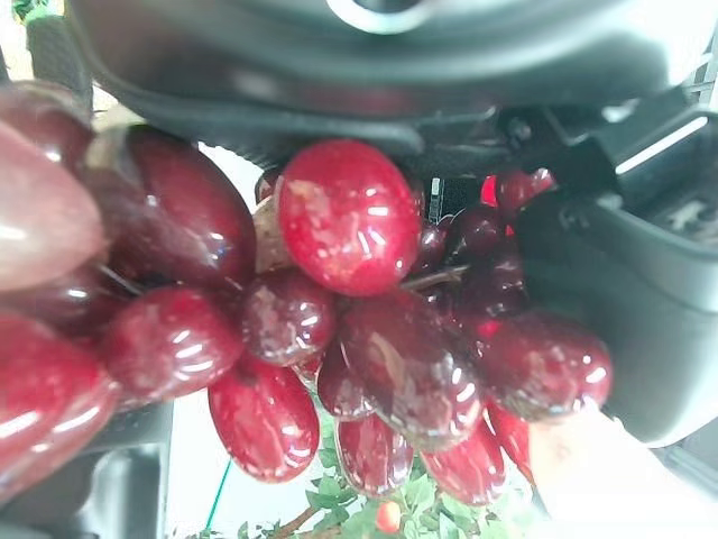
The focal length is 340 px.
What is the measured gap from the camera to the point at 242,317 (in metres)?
0.067

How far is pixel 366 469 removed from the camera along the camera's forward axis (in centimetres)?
8.4

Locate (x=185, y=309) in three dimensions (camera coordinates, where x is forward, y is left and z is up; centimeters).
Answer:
(6.2, 3.4, -0.5)

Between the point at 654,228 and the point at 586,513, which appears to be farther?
the point at 586,513

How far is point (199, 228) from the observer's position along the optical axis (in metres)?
0.064

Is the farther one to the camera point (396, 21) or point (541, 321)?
point (541, 321)

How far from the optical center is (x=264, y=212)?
8.2 centimetres

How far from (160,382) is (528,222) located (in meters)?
0.073

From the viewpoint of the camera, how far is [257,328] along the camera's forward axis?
6.6cm

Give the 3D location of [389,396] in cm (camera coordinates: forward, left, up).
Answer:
(6.3, -0.3, -2.1)

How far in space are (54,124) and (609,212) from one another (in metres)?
0.099

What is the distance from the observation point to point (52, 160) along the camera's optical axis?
0.063m

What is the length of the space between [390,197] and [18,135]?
6.8 cm

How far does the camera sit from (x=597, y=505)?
0.240 ft

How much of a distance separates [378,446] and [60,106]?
0.099 m

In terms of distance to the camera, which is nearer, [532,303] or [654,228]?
[654,228]

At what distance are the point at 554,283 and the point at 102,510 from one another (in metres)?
0.120

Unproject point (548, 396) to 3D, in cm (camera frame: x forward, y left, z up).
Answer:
(6.0, -3.0, -2.0)

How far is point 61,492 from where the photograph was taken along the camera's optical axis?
0.269ft

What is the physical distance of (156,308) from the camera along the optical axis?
6.1 cm

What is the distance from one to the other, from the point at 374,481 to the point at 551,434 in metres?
0.043
